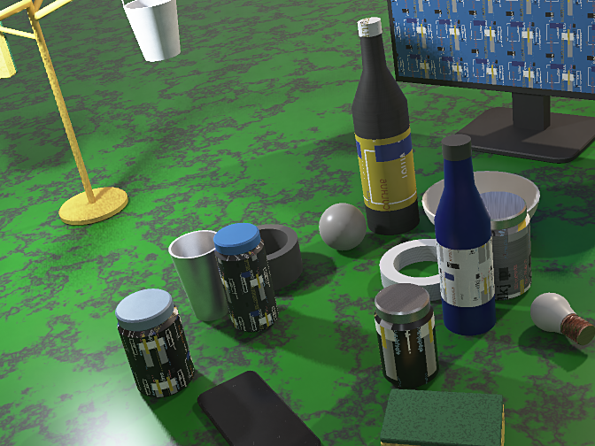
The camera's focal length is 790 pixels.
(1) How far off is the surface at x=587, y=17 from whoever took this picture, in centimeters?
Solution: About 118.9 cm.
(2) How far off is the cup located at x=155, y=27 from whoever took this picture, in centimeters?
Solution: About 116.3 cm.
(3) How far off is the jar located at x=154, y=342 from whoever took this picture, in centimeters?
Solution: About 85.7 cm.
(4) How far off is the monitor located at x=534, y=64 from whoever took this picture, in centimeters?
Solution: About 127.8 cm.
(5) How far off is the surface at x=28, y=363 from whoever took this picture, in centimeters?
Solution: About 100.1 cm.
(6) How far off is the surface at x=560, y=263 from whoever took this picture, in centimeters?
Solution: About 100.7 cm.
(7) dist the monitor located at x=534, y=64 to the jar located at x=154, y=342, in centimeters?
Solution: About 78.3 cm.
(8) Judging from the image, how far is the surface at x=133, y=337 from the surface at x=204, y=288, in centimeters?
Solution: About 15.5 cm.
